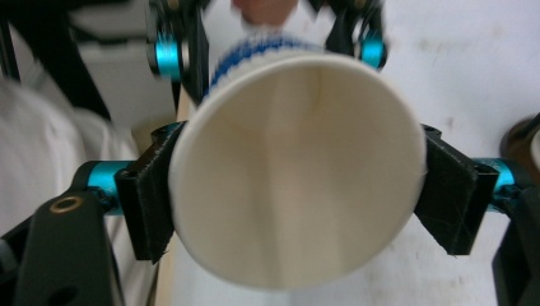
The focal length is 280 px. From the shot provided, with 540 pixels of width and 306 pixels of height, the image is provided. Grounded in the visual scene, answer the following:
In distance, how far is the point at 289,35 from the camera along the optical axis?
1.156 ft

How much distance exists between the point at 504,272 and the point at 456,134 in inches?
9.19

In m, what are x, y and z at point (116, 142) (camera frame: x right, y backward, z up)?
(-0.166, -0.299, 0.011)

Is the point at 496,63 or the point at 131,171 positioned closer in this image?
the point at 131,171

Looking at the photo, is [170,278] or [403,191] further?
[170,278]

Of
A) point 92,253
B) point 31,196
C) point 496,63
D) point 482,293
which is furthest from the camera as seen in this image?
point 496,63

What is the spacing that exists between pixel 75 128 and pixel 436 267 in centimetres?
34.9

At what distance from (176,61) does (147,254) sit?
0.272 feet

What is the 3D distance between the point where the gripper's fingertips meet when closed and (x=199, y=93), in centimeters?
5.5

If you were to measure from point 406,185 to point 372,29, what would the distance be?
8.5cm

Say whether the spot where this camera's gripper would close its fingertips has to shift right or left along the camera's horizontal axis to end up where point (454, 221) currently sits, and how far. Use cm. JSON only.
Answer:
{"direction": "right", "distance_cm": 4.3}

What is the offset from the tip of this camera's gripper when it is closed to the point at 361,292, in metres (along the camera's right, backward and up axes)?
(0.054, -0.079, -0.091)

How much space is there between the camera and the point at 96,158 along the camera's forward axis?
28.1cm

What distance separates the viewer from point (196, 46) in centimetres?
12.6

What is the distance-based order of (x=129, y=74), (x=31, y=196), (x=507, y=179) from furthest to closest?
(x=129, y=74) > (x=31, y=196) > (x=507, y=179)

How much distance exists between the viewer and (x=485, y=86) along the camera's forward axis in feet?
0.961

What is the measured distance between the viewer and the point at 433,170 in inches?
3.33

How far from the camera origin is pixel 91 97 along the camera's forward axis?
1.451 feet

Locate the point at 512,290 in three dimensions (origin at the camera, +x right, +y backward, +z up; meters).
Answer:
(0.055, -0.062, -0.031)

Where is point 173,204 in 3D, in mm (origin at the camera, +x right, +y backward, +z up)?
(-28, -80, -15)

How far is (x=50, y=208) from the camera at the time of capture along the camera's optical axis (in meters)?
0.063

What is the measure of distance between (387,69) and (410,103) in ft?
0.178

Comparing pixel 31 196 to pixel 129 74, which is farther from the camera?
pixel 129 74

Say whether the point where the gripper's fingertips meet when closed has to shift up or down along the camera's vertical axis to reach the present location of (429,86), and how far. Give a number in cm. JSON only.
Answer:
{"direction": "up", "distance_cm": 7.8}

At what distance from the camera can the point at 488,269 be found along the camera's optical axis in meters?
0.196

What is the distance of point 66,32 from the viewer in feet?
1.192

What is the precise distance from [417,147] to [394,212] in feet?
0.073
